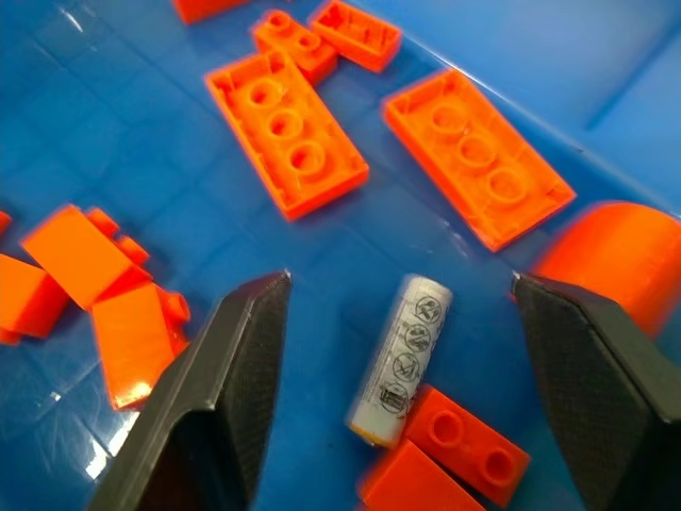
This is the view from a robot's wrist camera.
Which lies at a shorter distance from the camera: pixel x=490, y=203 or pixel x=197, y=341? Format: JSON
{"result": "pixel x=197, y=341"}
Which lies at a shorter distance from the camera: pixel x=131, y=177 or pixel x=92, y=312? Format: JSON
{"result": "pixel x=92, y=312"}
Which lies at a shorter distance from the camera: pixel x=85, y=410 or pixel x=143, y=176? Format: JSON
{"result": "pixel x=85, y=410"}
